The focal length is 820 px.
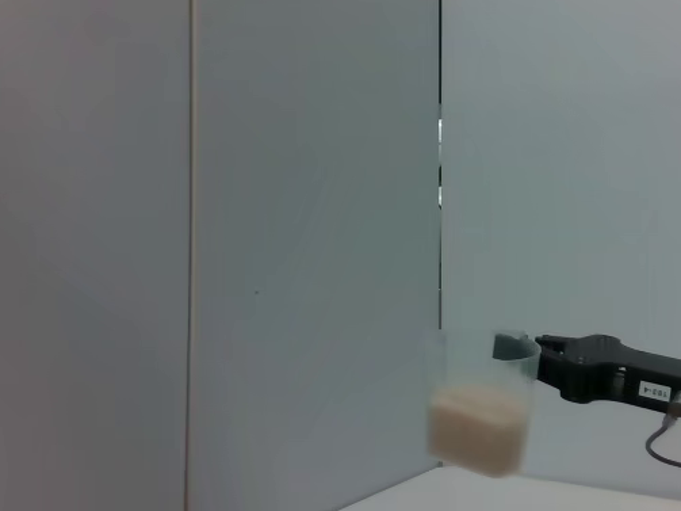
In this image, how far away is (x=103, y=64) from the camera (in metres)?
0.55

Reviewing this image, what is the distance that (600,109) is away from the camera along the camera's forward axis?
0.86 meters

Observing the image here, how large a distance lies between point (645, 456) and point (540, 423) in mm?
110

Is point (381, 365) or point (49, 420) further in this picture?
point (381, 365)

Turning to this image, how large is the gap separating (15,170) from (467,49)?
0.59 m

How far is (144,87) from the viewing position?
1.912 ft

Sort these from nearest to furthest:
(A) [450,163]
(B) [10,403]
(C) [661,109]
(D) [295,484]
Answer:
(B) [10,403], (D) [295,484], (C) [661,109], (A) [450,163]

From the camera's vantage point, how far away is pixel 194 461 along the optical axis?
629 mm

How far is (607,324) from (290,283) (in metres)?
0.35

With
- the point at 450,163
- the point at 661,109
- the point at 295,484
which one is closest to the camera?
the point at 295,484

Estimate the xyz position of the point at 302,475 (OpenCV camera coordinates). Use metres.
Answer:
(-0.033, 0.194, 0.739)

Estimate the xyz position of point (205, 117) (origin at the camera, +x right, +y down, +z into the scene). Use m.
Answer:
(-0.104, -0.106, 0.634)

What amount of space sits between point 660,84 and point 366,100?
0.985 feet

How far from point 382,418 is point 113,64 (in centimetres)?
45.8

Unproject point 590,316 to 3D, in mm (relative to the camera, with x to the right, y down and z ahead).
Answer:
(264, 64, 867)

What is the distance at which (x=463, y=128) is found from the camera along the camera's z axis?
0.95m

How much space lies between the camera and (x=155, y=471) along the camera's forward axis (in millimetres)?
597

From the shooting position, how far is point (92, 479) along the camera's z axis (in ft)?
1.81

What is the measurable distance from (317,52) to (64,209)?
31.5 centimetres

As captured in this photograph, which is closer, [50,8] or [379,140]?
[50,8]

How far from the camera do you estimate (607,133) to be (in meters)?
0.86

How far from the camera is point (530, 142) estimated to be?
90.6 cm

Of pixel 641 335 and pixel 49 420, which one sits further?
pixel 641 335
